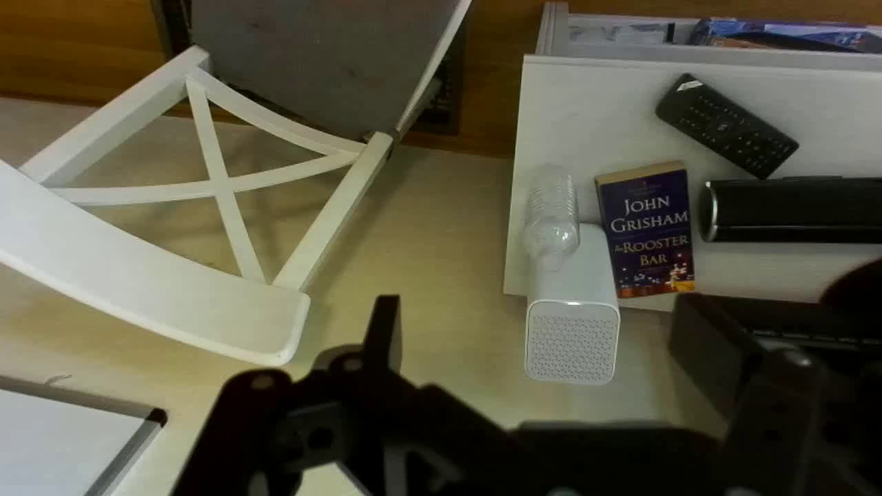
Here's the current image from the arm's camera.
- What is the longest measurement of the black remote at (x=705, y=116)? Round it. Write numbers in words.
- Six inches.
